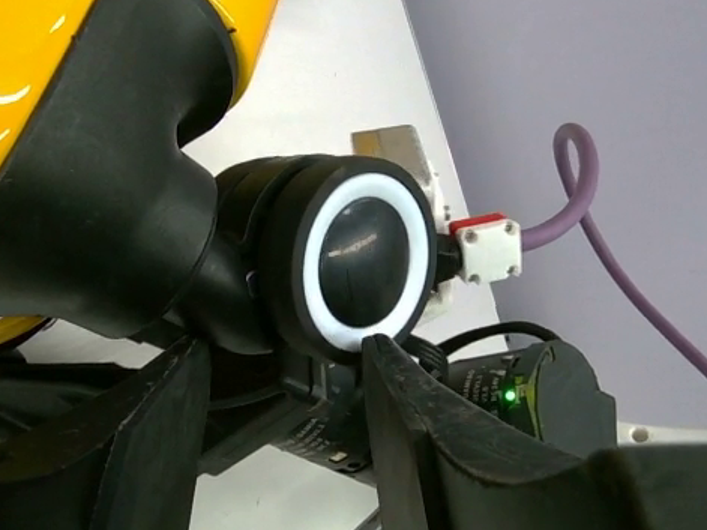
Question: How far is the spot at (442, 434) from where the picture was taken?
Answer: about 8.2 centimeters

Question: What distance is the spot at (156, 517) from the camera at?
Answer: about 9.8 centimeters

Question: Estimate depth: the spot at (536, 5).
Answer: about 67.1 centimeters

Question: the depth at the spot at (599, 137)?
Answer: about 66.6 centimeters

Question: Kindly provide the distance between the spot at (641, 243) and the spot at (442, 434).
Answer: about 66.1 centimeters

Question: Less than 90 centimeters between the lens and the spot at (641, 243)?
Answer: yes

